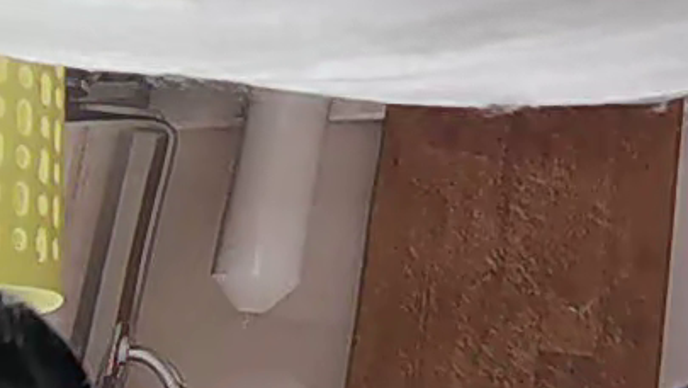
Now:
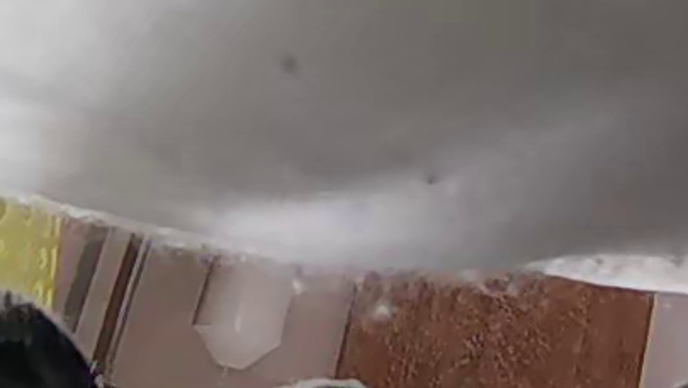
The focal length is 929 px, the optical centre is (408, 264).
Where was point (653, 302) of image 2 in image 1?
[675, 192]
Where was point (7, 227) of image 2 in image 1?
[5, 173]
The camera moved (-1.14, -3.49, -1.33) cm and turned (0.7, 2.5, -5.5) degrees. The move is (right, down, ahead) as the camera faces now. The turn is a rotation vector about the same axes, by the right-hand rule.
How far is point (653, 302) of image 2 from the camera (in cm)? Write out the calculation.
In image 1: (675, 192)
Lens distortion: small
With the camera's turn undone = (675, 192) rotated by (-0.7, -2.5, 5.5) degrees = (637, 228)
Shift in y = 228 - 302 = -74 px
Pixels from centre = 228 - 264 = -36 px
Depth = (focal length * move down - pixels from centre * move ahead) / shift = (929 * (-3.49) - (-36) * (-1.33)) / (-74) = (-3242.21 - 47.88) / (-74) = -3290.09 / (-74) = 44.5 cm
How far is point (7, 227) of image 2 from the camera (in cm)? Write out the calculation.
In image 1: (5, 173)
Lens distortion: small
With the camera's turn undone = (5, 173) rotated by (-0.7, -2.5, 5.5) degrees = (-33, 142)
Shift in y = 142 - 227 = -85 px
Pixels from centre = 142 - 264 = -122 px
Depth = (focal length * move down - pixels from centre * move ahead) / shift = (929 * (-3.49) - (-122) * (-1.33)) / (-85) = (-3242.21 - 162.26) / (-85) = -3404.47 / (-85) = 40.1 cm
